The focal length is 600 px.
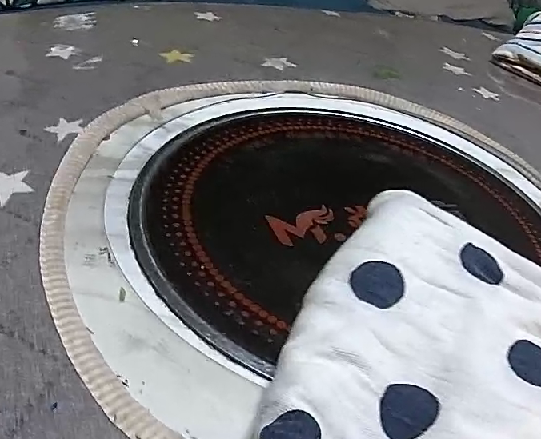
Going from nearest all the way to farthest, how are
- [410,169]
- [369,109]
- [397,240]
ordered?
[397,240]
[410,169]
[369,109]

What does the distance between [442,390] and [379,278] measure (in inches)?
1.98

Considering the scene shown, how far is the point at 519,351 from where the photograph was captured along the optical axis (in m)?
0.185

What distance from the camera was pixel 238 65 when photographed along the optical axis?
1.375 feet

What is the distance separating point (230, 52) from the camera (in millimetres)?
440

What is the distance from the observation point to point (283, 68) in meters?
0.428

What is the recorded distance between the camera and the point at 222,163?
314 millimetres

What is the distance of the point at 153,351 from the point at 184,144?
14.9 centimetres

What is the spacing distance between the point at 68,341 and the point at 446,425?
0.428 feet

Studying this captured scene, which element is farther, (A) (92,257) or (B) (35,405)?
(A) (92,257)

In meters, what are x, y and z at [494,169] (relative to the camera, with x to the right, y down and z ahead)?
(0.145, -0.036, 0.369)

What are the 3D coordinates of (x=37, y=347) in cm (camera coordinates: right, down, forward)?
(-8.2, 4.2, 19.4)

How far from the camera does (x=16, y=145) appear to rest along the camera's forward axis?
29.5 cm

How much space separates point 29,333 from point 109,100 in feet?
0.622

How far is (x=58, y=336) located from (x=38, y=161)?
12.0 cm

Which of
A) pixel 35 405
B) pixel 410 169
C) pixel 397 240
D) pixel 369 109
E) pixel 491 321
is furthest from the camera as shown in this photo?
pixel 369 109

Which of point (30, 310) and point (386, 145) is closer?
point (30, 310)

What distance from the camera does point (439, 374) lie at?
175 millimetres

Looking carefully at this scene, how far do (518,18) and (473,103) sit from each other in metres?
1.872

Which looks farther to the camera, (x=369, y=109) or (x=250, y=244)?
(x=369, y=109)

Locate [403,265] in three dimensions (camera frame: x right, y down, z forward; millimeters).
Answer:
(49, 16, 213)

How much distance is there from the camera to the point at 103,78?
37.4 cm

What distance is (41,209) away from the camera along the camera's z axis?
256 millimetres
